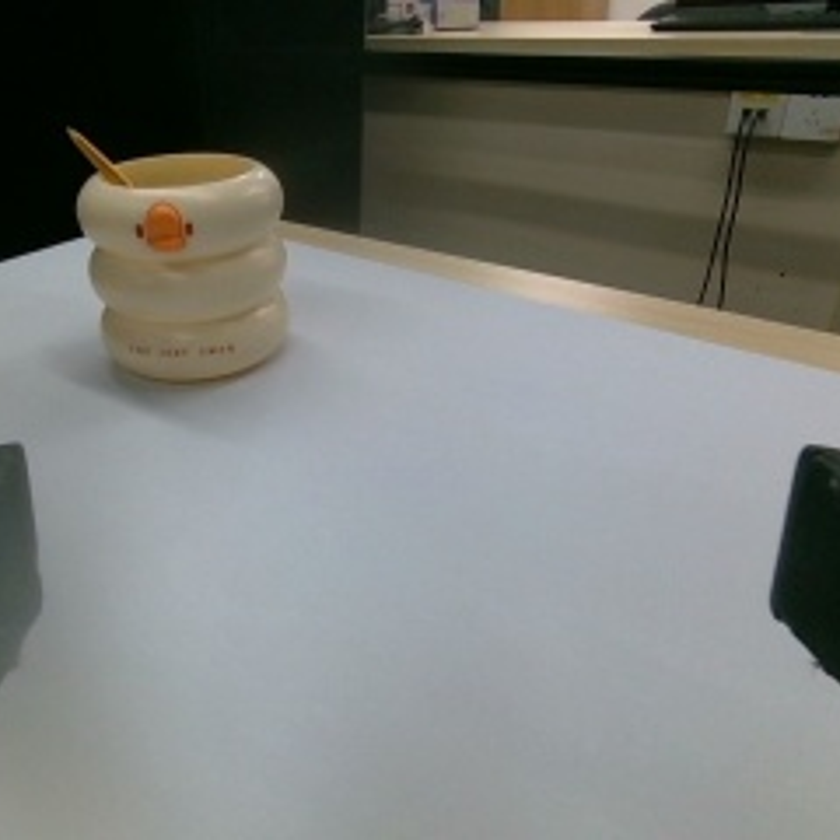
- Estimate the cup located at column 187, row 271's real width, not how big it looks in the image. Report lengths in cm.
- Approximately 9.8 cm.
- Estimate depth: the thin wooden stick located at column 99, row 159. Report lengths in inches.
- Approximately 15.0 in.
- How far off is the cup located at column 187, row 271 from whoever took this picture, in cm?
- Approximately 35.8 cm.
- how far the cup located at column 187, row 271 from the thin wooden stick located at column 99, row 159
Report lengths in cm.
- Approximately 8.2 cm.
